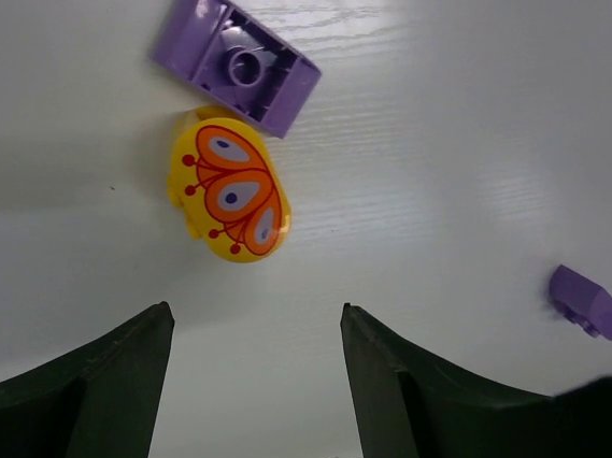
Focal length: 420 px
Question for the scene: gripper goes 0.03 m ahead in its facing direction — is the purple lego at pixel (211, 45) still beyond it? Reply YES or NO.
YES
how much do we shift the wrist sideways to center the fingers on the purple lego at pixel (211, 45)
left: 1.5 cm
